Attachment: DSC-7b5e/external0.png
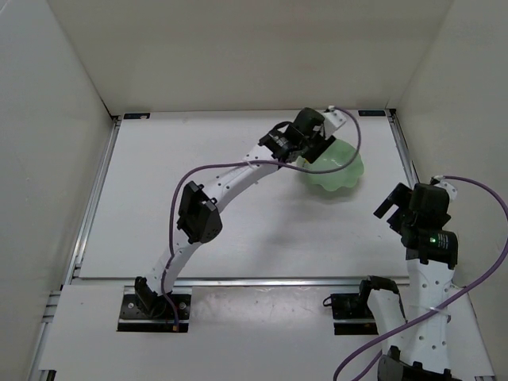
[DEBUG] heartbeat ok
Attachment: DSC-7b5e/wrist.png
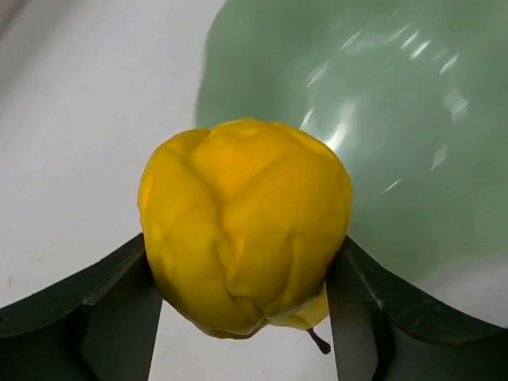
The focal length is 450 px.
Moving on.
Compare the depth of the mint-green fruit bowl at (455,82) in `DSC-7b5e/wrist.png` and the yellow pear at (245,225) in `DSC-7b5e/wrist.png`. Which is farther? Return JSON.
{"value": "mint-green fruit bowl"}
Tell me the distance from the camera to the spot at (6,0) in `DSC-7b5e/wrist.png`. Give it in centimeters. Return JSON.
{"value_cm": 40.9}
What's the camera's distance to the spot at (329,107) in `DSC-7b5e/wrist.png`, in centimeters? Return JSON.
{"value_cm": 33.7}
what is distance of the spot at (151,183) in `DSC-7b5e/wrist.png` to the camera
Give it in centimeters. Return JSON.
{"value_cm": 11.9}
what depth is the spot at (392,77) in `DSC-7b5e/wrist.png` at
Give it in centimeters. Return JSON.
{"value_cm": 32.5}
